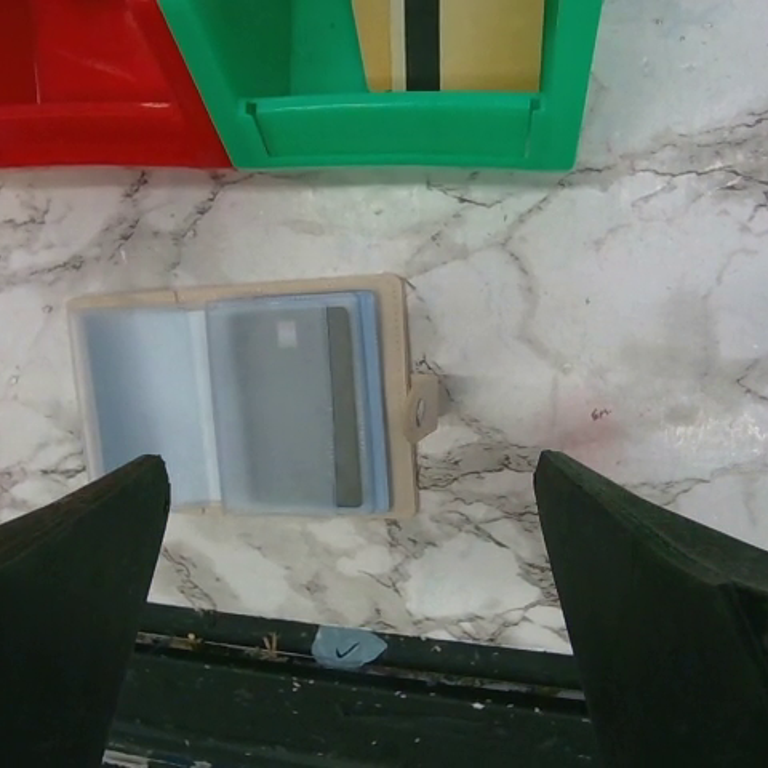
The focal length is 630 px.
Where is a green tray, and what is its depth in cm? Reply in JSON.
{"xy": [277, 71], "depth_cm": 23.2}
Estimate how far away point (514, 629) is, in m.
0.273
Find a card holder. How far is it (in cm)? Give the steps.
Location: (277, 399)
Opposite edges: (249, 285), (264, 514)
Size in the image = √((264 − 249)² + (514 − 285)²) = 229 px
Physical size ≈ 9.9 cm
Distance from the camera = focal length × physical size ÷ size in the image = 630 × 9.9 ÷ 229 = 27.2 cm
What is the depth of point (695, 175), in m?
0.221
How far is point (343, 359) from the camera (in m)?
0.257
